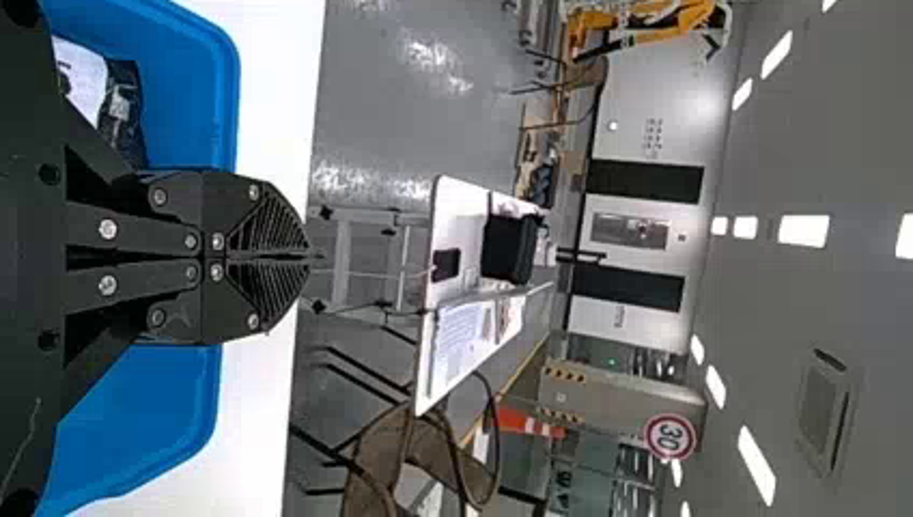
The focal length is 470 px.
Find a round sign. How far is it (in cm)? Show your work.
Location: (670, 436)
Endpoints: (669, 414), (669, 457)
Size in the image = 457 - 414 = 43 px
Real size ≈ 42.9 cm
Depth = focal length × real size / size in the image = 470 × 42.9 / 43 = 468.9 cm
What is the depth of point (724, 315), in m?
6.661
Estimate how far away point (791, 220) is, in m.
4.630
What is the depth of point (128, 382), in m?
0.360
